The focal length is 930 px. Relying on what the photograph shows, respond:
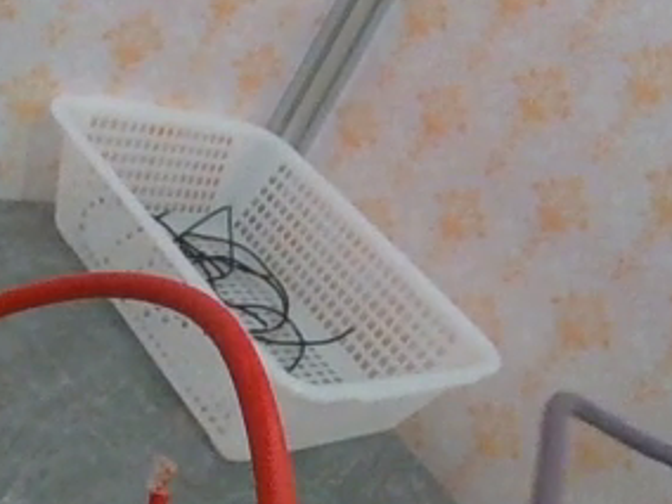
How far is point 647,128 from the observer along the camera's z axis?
0.716 metres

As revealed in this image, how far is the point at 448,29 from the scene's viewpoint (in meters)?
0.826

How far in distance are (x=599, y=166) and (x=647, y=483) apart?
24.4cm

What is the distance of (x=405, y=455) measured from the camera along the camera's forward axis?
75.9cm

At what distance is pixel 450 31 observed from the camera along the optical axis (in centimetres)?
82.4

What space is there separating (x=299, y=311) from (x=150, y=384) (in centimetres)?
21.2

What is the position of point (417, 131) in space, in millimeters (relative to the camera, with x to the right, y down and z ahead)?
(73, -109, 846)

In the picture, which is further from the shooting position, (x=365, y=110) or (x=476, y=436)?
(x=365, y=110)

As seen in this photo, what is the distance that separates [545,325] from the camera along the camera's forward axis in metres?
0.767

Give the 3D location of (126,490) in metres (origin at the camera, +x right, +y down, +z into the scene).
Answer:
(-0.128, 0.146, 0.564)

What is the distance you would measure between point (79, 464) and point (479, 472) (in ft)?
1.227

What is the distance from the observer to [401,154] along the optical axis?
858 mm

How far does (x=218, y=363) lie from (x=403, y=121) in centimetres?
34.6

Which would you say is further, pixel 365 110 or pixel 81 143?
pixel 365 110

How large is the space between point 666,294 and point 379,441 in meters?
0.248

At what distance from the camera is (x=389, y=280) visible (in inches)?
31.66

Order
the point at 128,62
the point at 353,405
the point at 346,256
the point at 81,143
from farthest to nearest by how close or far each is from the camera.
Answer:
the point at 346,256 → the point at 128,62 → the point at 81,143 → the point at 353,405

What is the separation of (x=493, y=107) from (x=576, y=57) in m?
0.081

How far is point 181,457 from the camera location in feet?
2.017

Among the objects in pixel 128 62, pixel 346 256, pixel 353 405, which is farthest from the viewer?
pixel 346 256

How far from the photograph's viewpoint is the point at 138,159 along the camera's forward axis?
80.9 cm

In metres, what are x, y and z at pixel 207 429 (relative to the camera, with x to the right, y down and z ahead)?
(-0.089, 0.121, 0.636)
